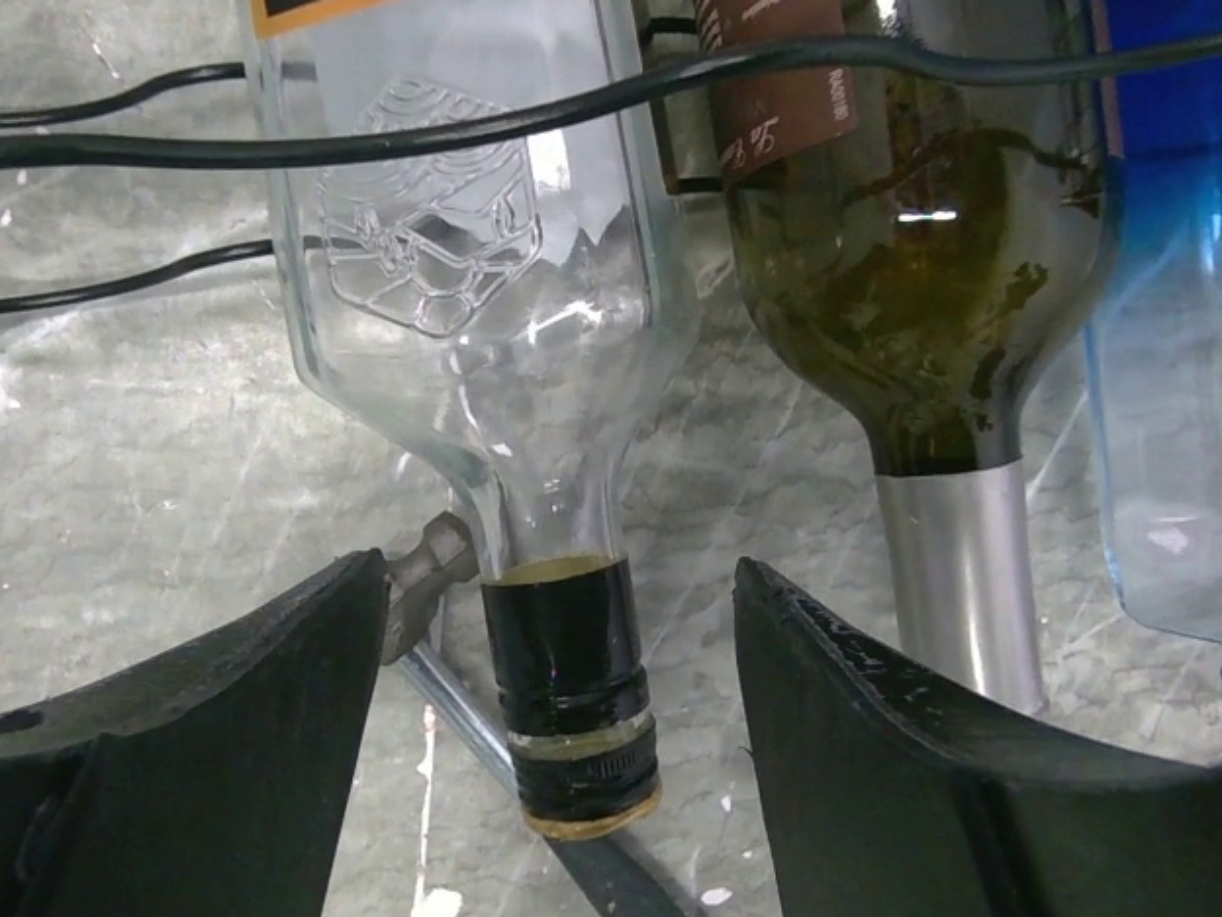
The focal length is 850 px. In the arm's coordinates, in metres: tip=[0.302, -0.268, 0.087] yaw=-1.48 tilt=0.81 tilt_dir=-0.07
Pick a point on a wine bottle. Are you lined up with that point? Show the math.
Wine bottle: at (921, 191)
Going straight down, the gripper lands at: (556, 570)
Error right in the picture ≈ 0.062 m
Error up in the picture ≈ 0.068 m
Picture right, in the arm's axes = (cos(yaw), sin(yaw)) = (cos(-1.48), sin(-1.48)) = (0.091, -0.996)
Picture up, in the arm's axes = (-sin(yaw), cos(yaw)) = (0.996, 0.091)
Move = error right * picture right + error up * picture up = 0.062 * (0.091, -0.996) + 0.068 * (0.996, 0.091) = (0.073, -0.056) m
Target = tip + move = (0.302, -0.268) + (0.073, -0.056) = (0.375, -0.324) m
Distance to move = sqrt(0.073^2 + (-0.056)^2) = 0.092 m
Lined up (within 0.02 m)? 0.092 >= 0.02, so no
